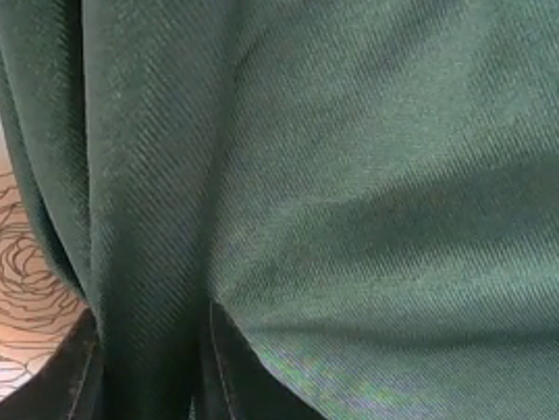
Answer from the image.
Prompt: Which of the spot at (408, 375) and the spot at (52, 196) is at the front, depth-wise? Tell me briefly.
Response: The spot at (52, 196).

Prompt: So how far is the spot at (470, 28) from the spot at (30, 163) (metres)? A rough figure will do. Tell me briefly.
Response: They're about 0.07 metres apart.

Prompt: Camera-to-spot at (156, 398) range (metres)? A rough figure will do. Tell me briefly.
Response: Looks like 0.13 metres.

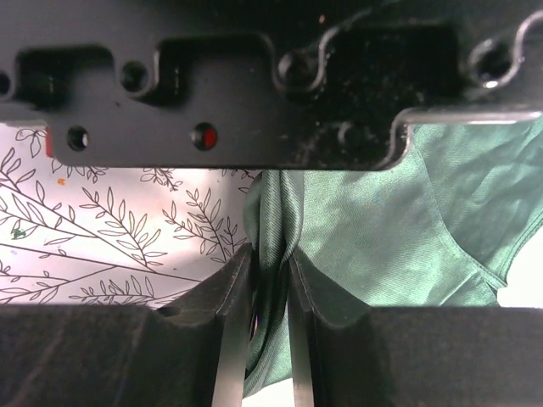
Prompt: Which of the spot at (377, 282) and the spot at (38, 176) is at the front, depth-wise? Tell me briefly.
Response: The spot at (38, 176).

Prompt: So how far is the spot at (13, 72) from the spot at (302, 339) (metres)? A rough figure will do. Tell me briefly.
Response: They're about 0.07 metres apart.

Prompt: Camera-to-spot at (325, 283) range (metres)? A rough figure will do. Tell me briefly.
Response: Looks like 0.10 metres.

